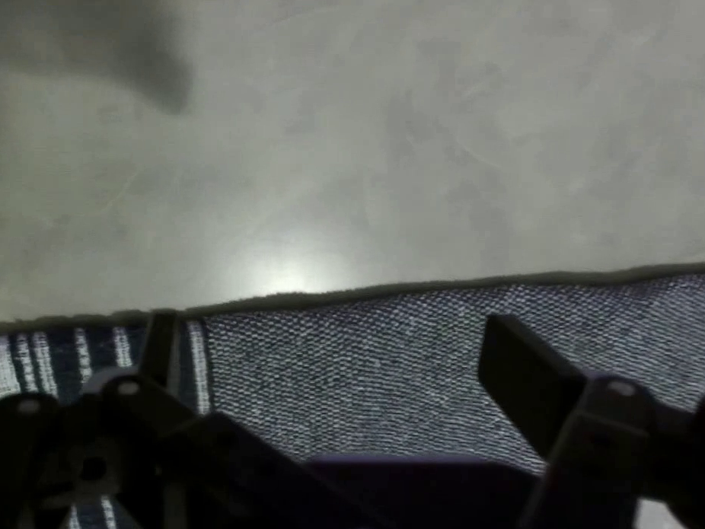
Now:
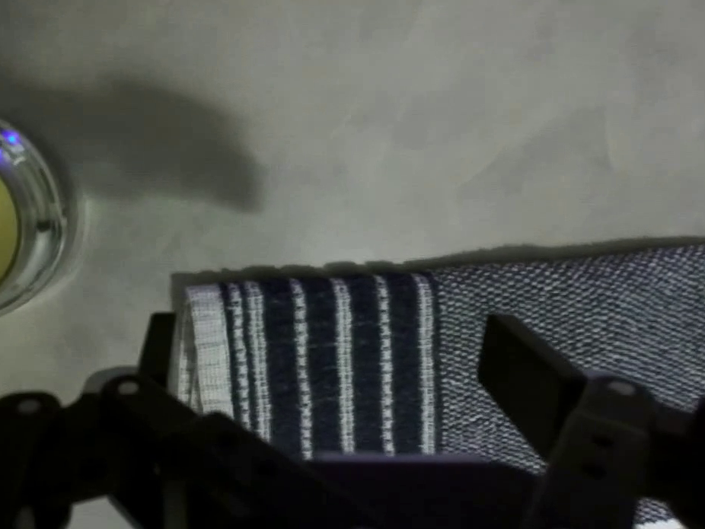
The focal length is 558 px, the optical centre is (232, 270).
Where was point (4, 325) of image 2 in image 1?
out of view
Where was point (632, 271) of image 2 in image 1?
[377, 317]
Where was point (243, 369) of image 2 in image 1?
hidden
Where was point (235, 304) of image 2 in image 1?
[23, 354]
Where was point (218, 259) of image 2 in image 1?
[12, 311]
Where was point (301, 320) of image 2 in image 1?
[85, 366]
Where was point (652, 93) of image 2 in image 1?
[405, 162]
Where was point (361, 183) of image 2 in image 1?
[143, 243]
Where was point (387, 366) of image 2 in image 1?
hidden
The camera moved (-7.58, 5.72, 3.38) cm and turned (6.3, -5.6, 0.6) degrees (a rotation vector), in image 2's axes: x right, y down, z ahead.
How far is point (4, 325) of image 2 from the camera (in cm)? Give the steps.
In image 1: out of view, so can't triangulate
Estimated depth ≈ 24.3 cm
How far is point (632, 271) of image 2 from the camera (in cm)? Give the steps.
In image 1: (377, 317)
Lens distortion: small
Corrected for the turn = (377, 317) rotated by (-6.3, 5.6, -0.6) degrees = (441, 380)
Disparity in x = 441 − 632 = -191 px
Pixels from centre = 441 − 232 = 209 px
Depth = (focal length × move right − pixels from centre × move ahead) / disparity = (558 × (-7.58) − 209 × 3.38) / (-191) = (-4229.64 − 706.42) / (-191) = -4936.06 / (-191) = 25.8 cm
